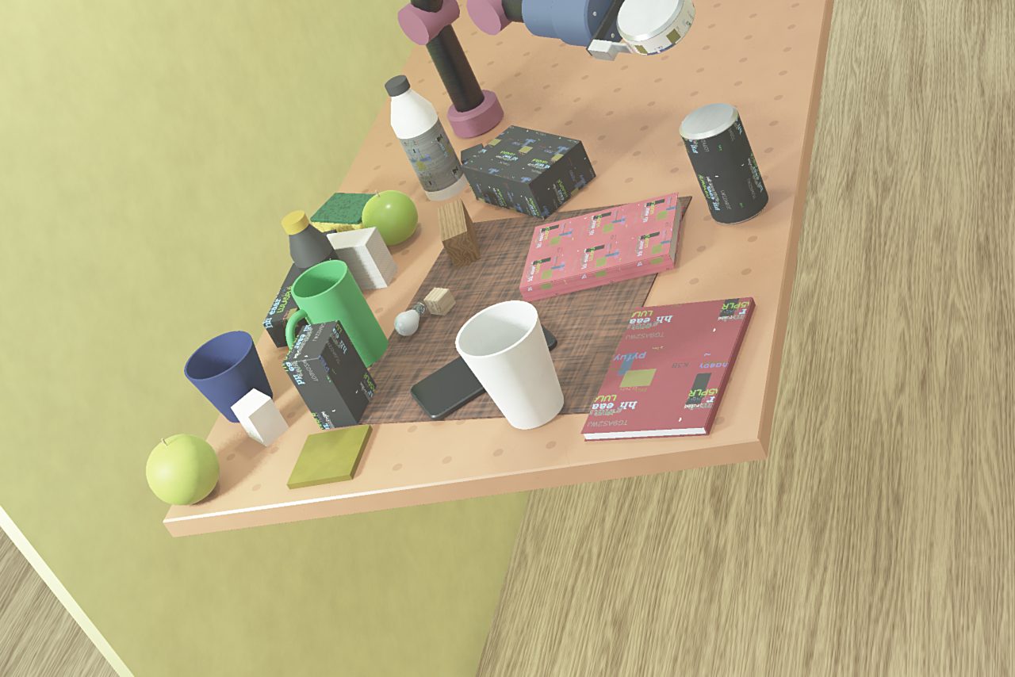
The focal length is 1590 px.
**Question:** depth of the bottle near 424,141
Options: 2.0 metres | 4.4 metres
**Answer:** 2.0 metres

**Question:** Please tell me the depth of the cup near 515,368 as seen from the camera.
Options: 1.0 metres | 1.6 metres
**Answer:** 1.6 metres

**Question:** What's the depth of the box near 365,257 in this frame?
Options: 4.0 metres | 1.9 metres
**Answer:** 1.9 metres

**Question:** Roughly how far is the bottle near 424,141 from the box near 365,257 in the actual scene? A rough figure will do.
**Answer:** 0.2 metres

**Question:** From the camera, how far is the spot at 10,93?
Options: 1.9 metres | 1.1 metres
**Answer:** 1.9 metres

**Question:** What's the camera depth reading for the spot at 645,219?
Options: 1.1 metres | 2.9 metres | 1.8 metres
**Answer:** 1.8 metres

